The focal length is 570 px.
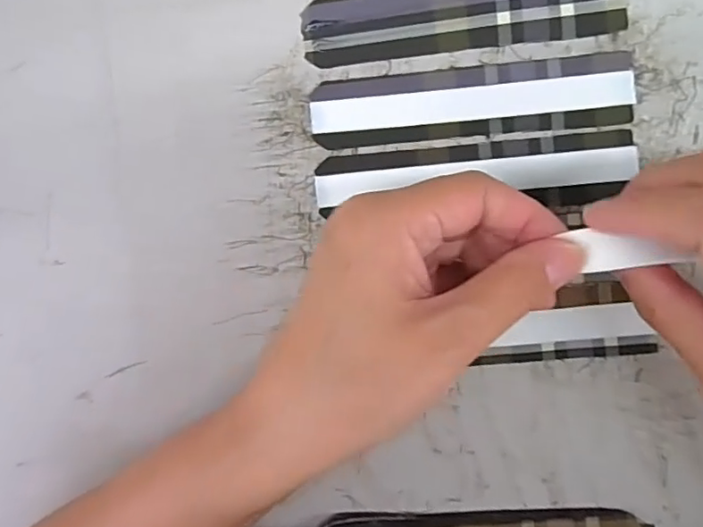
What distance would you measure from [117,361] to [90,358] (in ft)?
0.048

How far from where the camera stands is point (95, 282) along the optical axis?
0.289 metres

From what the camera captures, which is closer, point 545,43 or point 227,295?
point 545,43

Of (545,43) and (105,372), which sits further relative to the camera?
(105,372)

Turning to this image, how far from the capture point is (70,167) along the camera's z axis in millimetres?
276

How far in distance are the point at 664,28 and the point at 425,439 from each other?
0.214 m

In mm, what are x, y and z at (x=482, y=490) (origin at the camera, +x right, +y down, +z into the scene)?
(60, 102, 285)

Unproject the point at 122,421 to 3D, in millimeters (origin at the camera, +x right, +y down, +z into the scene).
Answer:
(-116, 77, 300)

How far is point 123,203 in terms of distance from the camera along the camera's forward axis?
279mm

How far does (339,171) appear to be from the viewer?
10.42 inches

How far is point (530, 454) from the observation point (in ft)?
0.916

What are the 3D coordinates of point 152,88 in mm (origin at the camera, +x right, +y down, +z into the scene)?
(-97, -85, 262)

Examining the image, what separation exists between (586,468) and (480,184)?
0.161 meters

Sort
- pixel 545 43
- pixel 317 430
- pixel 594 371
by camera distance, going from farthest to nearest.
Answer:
pixel 594 371, pixel 545 43, pixel 317 430

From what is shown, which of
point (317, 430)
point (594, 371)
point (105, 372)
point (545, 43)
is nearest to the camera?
point (317, 430)

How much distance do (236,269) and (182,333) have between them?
4.2 centimetres

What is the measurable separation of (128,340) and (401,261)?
175 millimetres

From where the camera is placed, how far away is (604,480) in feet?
0.914

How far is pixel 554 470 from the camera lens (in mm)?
280

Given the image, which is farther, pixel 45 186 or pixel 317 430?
pixel 45 186

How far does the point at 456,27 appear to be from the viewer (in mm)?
244

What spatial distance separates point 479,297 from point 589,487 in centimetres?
15.0

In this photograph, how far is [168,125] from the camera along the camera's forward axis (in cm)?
26.6
